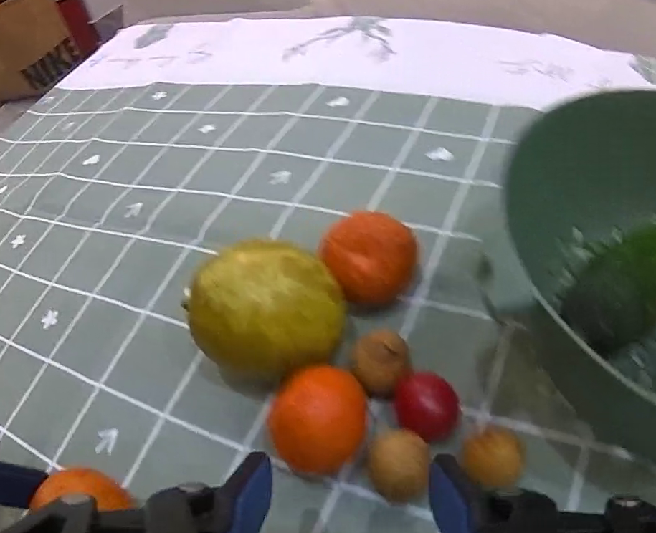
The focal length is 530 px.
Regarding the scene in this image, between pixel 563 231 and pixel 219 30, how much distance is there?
0.487 m

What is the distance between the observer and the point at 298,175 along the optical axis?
0.354m

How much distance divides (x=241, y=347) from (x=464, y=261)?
0.130 m

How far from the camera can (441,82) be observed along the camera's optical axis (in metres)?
0.411

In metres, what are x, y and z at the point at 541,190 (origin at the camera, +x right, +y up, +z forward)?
(0.097, 0.037, 0.232)

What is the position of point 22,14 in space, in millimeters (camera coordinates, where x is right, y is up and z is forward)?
(-1063, 920, 1517)

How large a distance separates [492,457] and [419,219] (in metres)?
0.155

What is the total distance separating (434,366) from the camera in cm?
23.9

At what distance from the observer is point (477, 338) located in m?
0.245

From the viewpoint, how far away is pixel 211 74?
49.9 centimetres

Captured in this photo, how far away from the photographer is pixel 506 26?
18.94 inches

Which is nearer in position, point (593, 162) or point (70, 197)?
point (593, 162)

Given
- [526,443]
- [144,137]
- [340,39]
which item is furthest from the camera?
[340,39]

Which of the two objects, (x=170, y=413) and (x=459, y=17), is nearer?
(x=170, y=413)

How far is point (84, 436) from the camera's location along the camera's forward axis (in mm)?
247

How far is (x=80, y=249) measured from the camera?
13.79 inches

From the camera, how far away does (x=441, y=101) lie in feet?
1.285

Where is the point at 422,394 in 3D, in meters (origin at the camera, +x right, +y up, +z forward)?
(0.038, -0.050, 0.207)

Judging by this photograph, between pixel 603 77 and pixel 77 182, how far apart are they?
44.6 centimetres

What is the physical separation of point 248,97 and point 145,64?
0.204 meters

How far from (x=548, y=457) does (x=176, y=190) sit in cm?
29.3

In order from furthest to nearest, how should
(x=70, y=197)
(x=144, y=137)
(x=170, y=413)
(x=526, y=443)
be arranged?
(x=144, y=137) > (x=70, y=197) > (x=170, y=413) > (x=526, y=443)

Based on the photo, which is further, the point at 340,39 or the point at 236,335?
the point at 340,39
